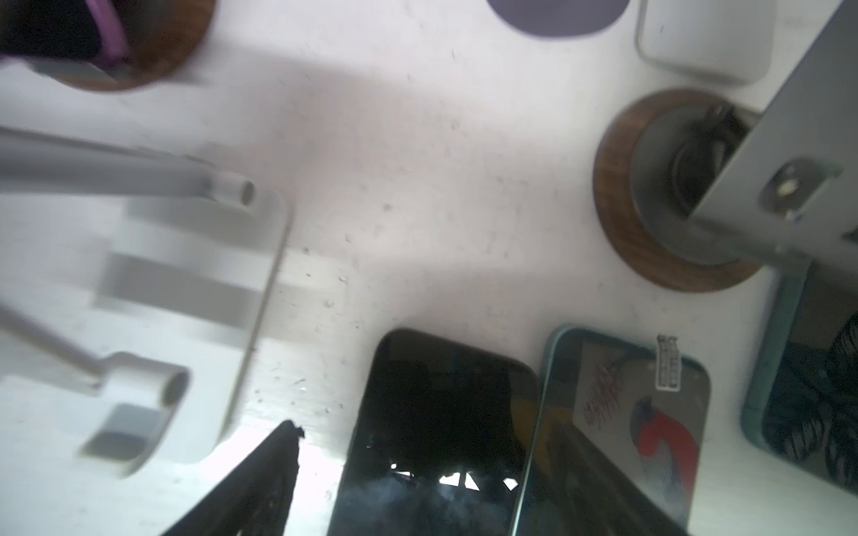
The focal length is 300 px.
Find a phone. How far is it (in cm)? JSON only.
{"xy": [436, 464], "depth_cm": 12.5}
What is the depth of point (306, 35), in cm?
14.6
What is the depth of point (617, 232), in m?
0.141
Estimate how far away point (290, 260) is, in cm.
13.6
